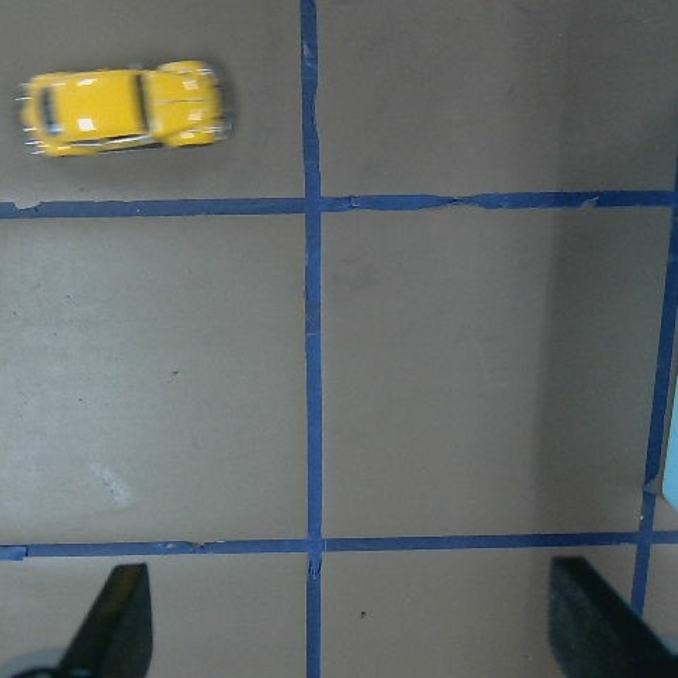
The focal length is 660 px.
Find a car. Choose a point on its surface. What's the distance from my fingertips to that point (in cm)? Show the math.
Where the fingertips would meet: at (344, 575), depth ≈ 16.0 cm
Car: at (170, 105), depth ≈ 38.9 cm
Ahead = object depth - fingertip depth = 38.9 - 16.0 = 22.9 cm
Right of the fingertips ≈ -8.7 cm
Down from the fingertips ≈ -19.6 cm
Total distance = sqrt(ahead^2 + right^2 + down^2) = sqrt(22.9^2 + (-8.7)^2 + (-19.6)^2) = 31.4 cm
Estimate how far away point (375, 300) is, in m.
0.43
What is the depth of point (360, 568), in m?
0.48
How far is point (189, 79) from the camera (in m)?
0.39
